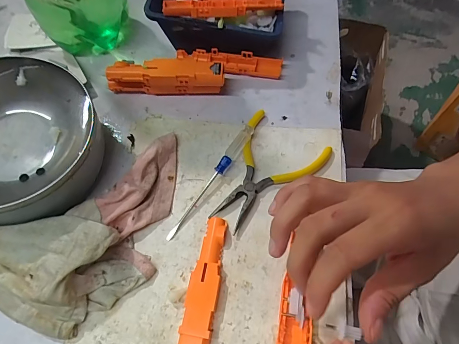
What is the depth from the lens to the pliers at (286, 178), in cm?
30.4
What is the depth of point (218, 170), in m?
0.291
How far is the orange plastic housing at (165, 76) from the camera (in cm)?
34.1
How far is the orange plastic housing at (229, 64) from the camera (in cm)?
36.4
